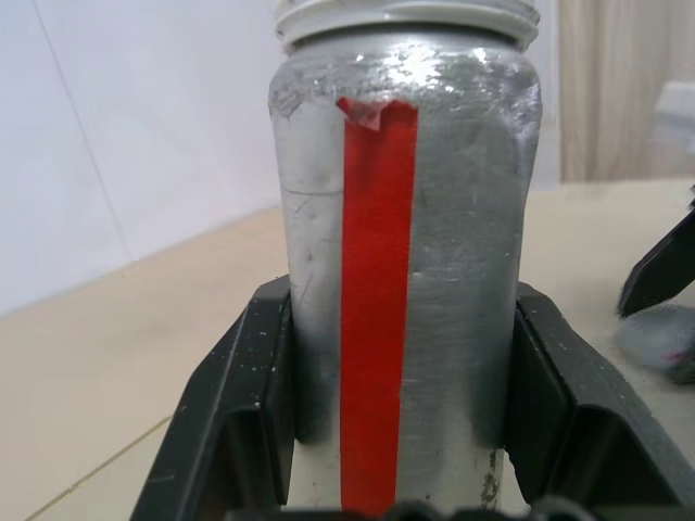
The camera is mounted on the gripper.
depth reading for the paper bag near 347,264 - can't see any paper bag
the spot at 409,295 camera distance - 6 centimeters
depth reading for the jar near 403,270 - 6 centimeters
